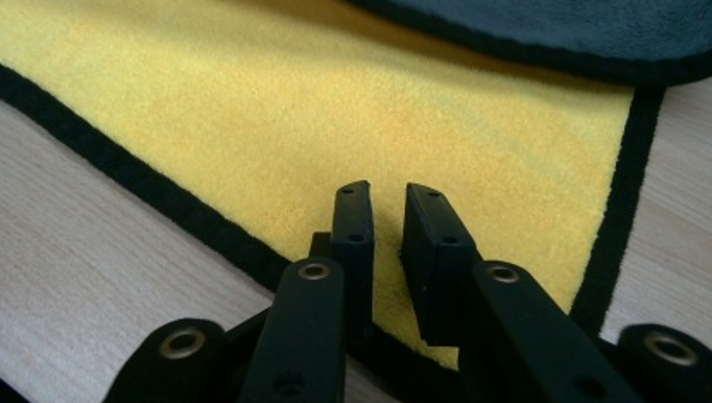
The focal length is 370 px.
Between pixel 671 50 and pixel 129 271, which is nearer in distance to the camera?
pixel 129 271

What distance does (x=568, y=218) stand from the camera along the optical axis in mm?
133

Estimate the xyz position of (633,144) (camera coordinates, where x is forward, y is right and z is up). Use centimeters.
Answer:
(14.9, 11.2, 2.3)

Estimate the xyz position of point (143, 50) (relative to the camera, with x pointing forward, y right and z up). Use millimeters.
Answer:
(157, -90, 64)

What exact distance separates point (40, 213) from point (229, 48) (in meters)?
0.093

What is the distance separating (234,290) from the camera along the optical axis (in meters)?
0.117

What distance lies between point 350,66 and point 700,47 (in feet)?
0.505

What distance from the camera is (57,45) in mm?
156

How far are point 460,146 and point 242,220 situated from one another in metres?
0.085

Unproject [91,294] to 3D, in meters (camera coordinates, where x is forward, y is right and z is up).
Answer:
(0.112, -0.080, -0.028)

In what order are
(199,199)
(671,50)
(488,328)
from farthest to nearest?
1. (671,50)
2. (199,199)
3. (488,328)

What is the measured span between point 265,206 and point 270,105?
0.144 feet

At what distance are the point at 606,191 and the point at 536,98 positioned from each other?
0.155 ft

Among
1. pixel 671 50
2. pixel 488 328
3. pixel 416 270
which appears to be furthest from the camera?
pixel 671 50

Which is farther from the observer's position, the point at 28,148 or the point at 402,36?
the point at 402,36

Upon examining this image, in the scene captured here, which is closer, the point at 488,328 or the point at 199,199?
the point at 488,328

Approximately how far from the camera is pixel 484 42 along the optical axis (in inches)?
6.28

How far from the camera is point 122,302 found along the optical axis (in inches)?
4.41

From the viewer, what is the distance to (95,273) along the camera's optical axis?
0.115 m

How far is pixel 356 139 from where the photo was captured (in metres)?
0.143

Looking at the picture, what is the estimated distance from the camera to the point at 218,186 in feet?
0.434

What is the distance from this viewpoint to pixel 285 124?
0.473ft

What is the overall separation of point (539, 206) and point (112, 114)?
0.165 meters
